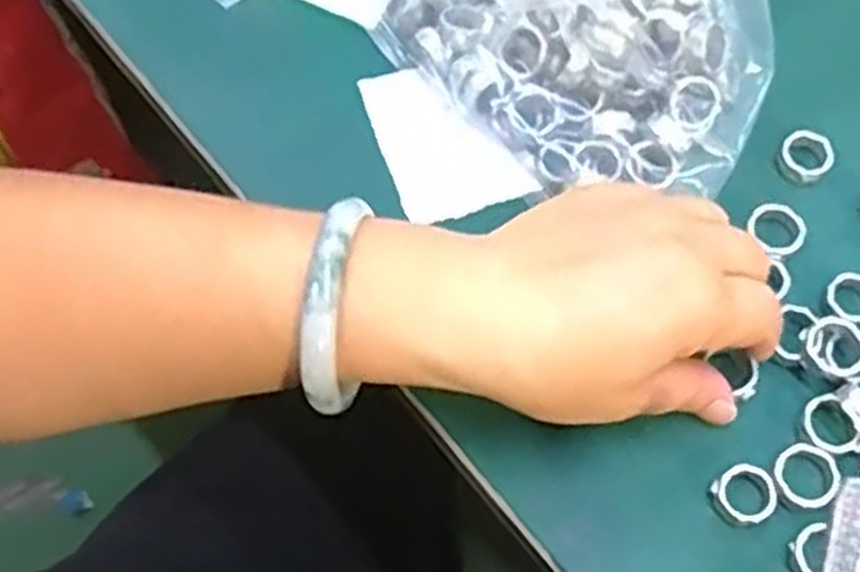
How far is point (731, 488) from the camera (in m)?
0.323
